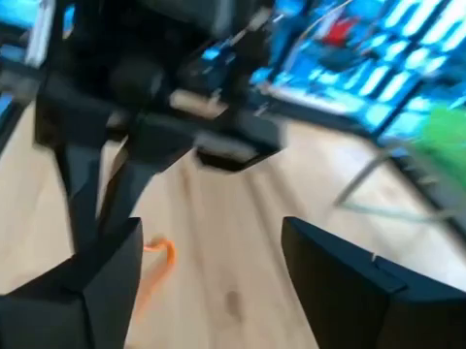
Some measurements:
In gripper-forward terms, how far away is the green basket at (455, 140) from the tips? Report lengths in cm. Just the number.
25.4
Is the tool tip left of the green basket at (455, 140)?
yes
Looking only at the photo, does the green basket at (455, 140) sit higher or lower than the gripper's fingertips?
higher
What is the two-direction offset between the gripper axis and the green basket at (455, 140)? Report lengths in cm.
right: 29.6, down: 3.4
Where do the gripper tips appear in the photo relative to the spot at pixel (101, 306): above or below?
above
